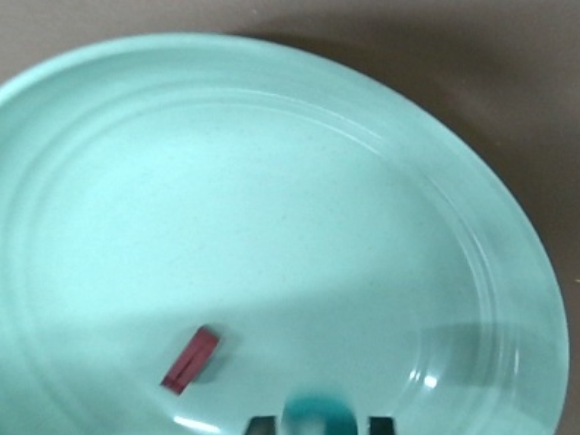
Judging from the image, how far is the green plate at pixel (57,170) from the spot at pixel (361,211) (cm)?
Somewhere around 8.8 centimetres.
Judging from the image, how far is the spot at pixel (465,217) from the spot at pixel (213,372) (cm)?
Somewhere around 10.2 centimetres.
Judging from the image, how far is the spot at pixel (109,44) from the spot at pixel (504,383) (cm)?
Somewhere around 14.3 centimetres.
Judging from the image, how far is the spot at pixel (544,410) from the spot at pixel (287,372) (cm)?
Somewhere around 8.2 centimetres.
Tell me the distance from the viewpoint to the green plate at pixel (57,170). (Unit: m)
Estimated at 0.172 metres.
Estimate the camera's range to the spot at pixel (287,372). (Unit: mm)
It's about 189 millimetres away.
